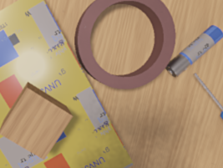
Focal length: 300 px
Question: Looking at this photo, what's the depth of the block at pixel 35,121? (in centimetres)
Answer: roughly 24.5 cm

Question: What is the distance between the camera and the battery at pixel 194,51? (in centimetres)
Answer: roughly 34.4 cm

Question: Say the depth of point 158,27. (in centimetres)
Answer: roughly 33.4 cm

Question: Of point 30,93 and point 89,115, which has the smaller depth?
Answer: point 30,93

